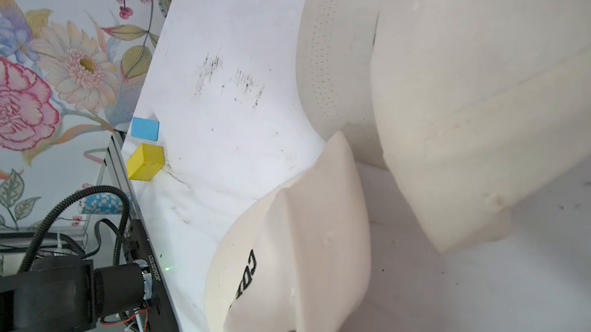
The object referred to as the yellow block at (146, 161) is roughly 2.5 inches long.
